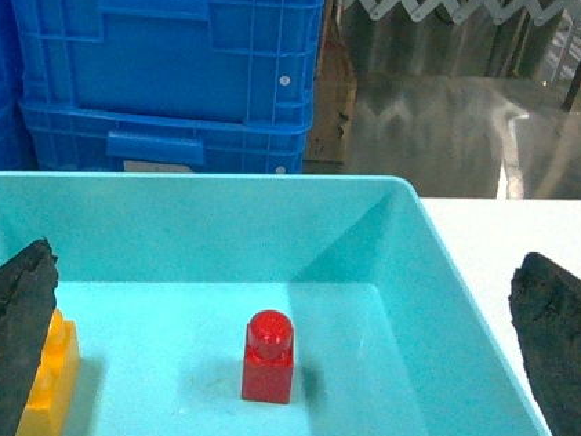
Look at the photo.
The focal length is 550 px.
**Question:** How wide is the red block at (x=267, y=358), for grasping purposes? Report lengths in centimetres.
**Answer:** 3.0 cm

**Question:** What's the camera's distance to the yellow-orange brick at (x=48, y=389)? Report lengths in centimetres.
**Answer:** 30.9 cm

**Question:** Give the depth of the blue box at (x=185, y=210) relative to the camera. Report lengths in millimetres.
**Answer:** 409 mm

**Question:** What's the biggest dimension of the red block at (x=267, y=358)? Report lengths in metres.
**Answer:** 0.059 m

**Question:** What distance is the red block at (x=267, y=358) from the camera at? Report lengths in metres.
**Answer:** 0.337 m

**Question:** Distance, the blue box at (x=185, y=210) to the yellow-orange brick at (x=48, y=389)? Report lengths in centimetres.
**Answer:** 15.0 cm

